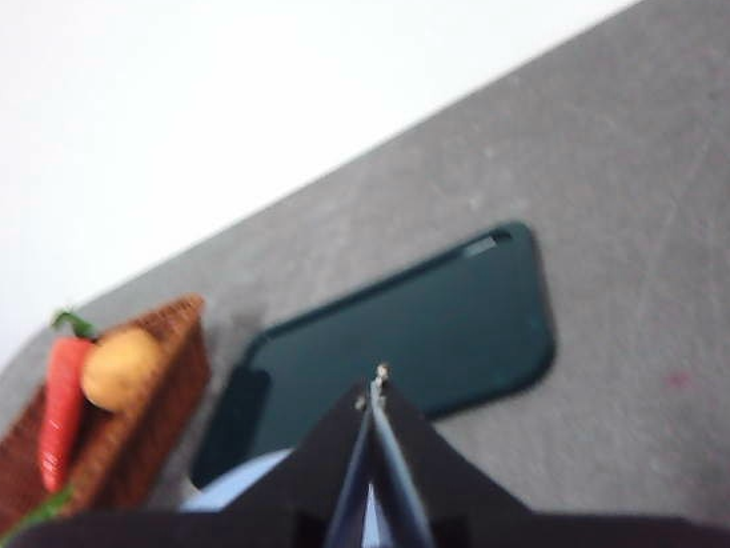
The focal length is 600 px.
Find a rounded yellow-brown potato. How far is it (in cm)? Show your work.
Position in the image: (125, 358)
Edge pixels: (89, 400), (148, 333)
Size in pixels = √((148 - 89)² + (400 - 333)²) = 89 px
Physical size ≈ 7.5 cm
Distance = focal length · physical size / size in pixels = 600 · 7.5 / 89 = 50.6 cm
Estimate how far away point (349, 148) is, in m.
0.769
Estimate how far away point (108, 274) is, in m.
0.935
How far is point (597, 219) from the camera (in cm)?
40.0
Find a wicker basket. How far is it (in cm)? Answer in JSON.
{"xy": [123, 448], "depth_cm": 41.2}
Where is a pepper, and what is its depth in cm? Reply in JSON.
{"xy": [51, 504], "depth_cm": 46.3}
